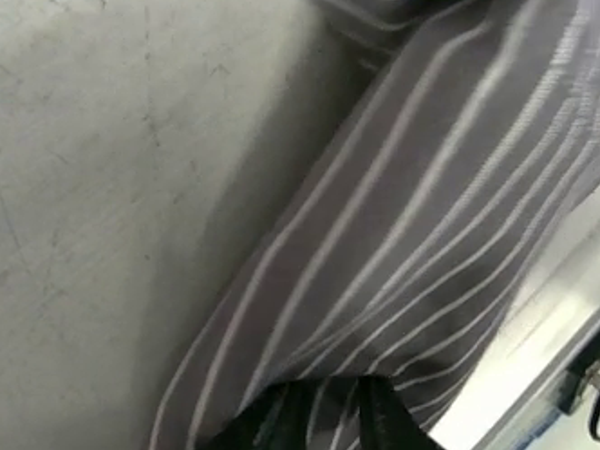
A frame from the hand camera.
| the surface at (454, 367) depth (from camera) (centimetres) | 15 |
| the surface at (257, 208)-the surface at (440, 340) closer to camera | surface at (257, 208) |
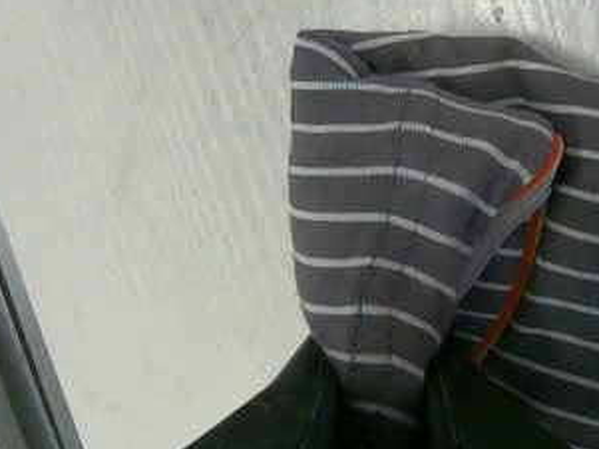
| the surface at (94, 352) depth (from camera) (centimetres) | 22 |
| the surface at (194, 396)-the surface at (510, 438) closer to camera | surface at (510, 438) |
